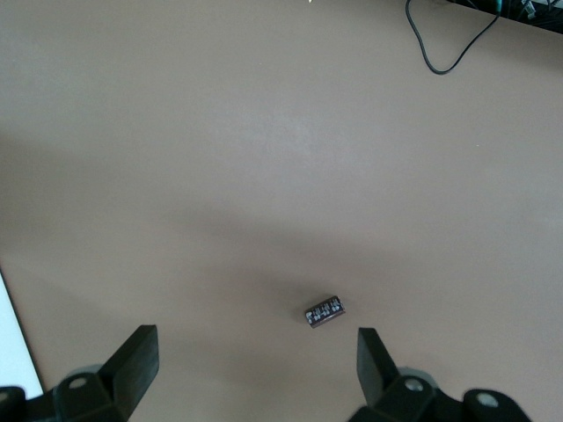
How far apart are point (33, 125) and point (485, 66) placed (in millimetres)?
742

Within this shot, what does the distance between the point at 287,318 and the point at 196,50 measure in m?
0.469

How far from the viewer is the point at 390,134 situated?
1.802ft

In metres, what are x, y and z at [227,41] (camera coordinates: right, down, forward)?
(-0.090, -0.273, 0.542)

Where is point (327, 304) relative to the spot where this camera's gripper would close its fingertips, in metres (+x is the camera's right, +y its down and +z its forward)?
(0.084, 0.093, 0.400)

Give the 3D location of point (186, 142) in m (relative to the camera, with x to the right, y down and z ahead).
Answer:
(-0.159, -0.114, 0.559)

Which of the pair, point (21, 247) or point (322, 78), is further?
point (21, 247)

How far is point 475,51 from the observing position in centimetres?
53.3

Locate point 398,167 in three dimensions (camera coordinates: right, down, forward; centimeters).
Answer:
(18.8, -7.3, 55.4)

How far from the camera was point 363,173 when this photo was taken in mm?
557

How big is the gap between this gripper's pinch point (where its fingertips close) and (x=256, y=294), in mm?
427

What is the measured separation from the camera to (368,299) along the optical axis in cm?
57.8

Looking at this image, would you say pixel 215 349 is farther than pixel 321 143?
Yes

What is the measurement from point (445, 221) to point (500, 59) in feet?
0.886

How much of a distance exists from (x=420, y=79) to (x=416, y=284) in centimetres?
33.6

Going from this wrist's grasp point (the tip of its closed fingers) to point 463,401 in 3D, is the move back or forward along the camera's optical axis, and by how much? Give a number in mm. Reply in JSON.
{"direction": "back", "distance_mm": 65}

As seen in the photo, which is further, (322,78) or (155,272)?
(155,272)

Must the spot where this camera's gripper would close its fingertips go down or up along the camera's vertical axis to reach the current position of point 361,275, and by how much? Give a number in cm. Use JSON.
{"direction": "down", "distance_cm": 4.7}

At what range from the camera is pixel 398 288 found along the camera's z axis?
57.5 cm

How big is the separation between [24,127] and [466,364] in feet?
2.805

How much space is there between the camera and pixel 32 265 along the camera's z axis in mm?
588

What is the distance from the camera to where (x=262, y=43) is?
0.540m

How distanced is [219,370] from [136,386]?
52.0 centimetres

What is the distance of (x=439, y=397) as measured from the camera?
0.337ft

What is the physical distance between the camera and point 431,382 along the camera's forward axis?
0.108 metres
